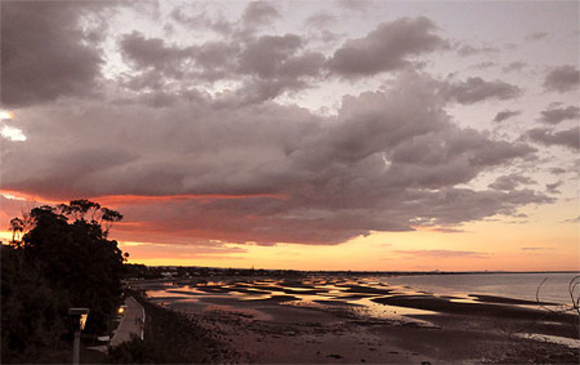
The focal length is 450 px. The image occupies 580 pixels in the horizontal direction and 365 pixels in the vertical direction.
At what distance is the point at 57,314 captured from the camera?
2281 centimetres

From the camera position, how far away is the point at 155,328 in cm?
3600

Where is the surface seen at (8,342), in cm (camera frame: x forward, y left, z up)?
(2019, 1274, -722)

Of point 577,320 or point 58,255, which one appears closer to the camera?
point 58,255

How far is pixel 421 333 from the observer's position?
4166 cm

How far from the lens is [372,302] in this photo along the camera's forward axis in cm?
7575

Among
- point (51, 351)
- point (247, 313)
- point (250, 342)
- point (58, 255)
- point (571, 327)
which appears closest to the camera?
point (51, 351)

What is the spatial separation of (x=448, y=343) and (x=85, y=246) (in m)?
29.2

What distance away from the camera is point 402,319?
170ft

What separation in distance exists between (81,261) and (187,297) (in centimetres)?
5347

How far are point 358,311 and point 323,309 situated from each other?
4807mm

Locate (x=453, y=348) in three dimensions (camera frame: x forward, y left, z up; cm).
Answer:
(3531, -1292, -1313)

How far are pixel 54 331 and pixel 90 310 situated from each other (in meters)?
6.47

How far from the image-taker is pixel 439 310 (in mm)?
63438

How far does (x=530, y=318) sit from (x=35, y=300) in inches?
2182

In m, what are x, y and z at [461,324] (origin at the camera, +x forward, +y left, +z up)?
(48.44, -18.67, -15.43)

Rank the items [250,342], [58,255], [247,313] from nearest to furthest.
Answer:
[58,255] → [250,342] → [247,313]

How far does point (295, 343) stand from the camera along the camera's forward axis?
35.8 meters

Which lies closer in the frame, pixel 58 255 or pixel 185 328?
pixel 58 255

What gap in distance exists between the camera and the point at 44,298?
22.1m

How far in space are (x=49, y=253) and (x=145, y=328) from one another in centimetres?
961

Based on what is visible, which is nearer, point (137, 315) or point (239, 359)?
point (239, 359)

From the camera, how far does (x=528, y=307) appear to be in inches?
2712
